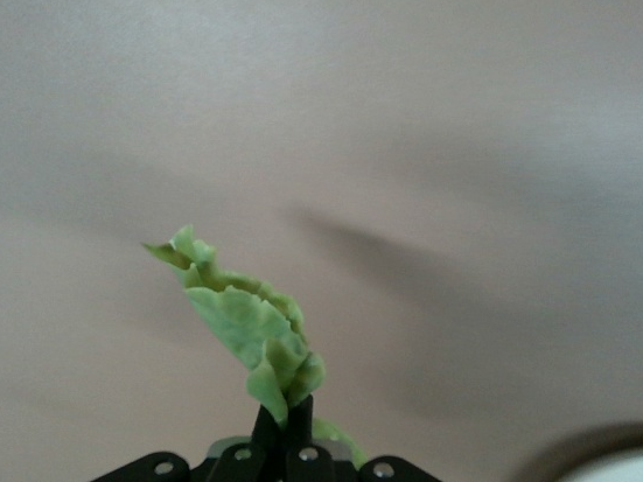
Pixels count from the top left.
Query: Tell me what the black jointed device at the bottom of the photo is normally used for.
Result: It is used to grasp and hold objects.
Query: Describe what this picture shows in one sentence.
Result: A black robotic gripper holds a curly green leaf that looks like lettuce in front of a plain, greyish surface with soft shadows.
Query: Using depth, how far is the point at [323, 285] from the leaf @ [247, 326] in m? A rough figure will do. Leave out the unit.
Result: 0.17
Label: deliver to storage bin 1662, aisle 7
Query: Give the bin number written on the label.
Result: Bin 1662
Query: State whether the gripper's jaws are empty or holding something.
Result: Holding something
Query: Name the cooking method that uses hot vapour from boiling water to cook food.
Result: Steaming
